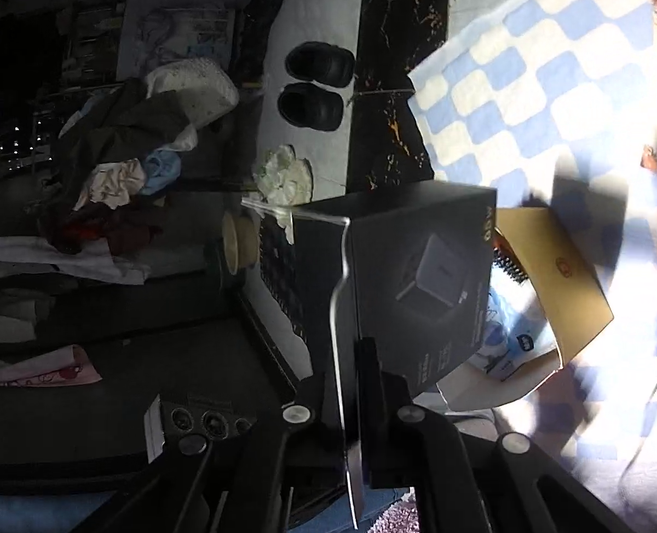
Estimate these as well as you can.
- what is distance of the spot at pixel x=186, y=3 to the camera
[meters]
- Roughly 1.316 m from the viewpoint.
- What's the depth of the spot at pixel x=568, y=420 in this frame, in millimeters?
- Somewhere near 324 mm.
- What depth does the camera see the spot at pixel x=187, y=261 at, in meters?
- Close to 1.964 m.
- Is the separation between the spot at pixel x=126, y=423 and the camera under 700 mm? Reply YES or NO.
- NO
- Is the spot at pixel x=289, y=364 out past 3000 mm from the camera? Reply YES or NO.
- NO
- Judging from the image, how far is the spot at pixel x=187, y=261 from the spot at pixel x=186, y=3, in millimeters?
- Around 1557 mm, point to point.
